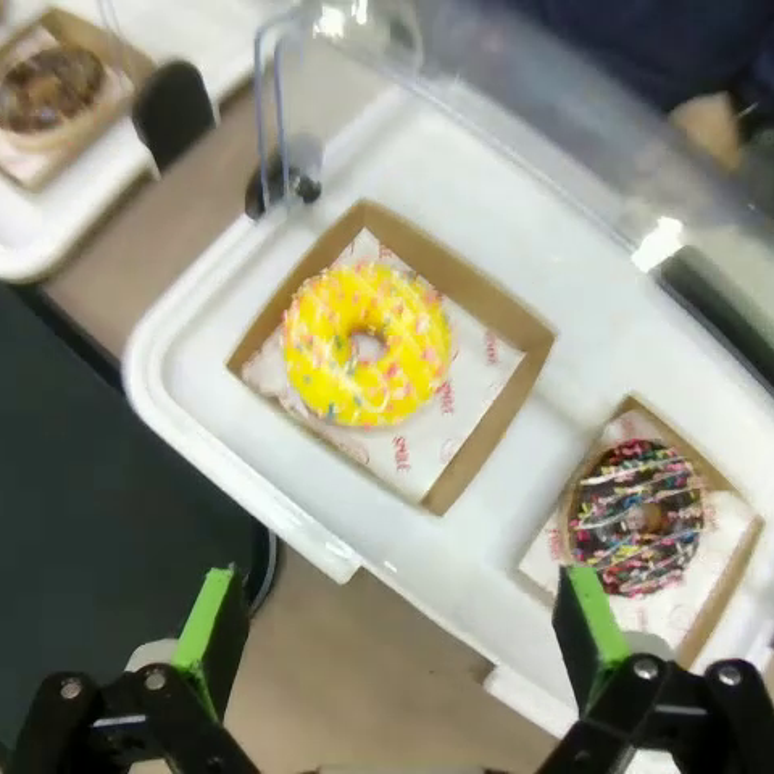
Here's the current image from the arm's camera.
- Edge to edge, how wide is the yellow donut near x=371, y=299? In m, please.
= 0.092
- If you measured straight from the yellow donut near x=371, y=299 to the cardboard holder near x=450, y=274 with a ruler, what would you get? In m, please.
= 0.049
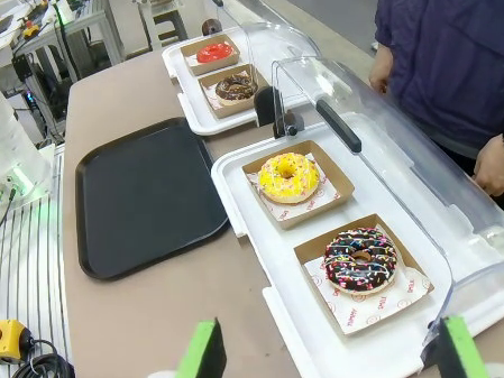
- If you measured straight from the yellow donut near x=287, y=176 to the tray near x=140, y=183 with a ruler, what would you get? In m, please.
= 0.300
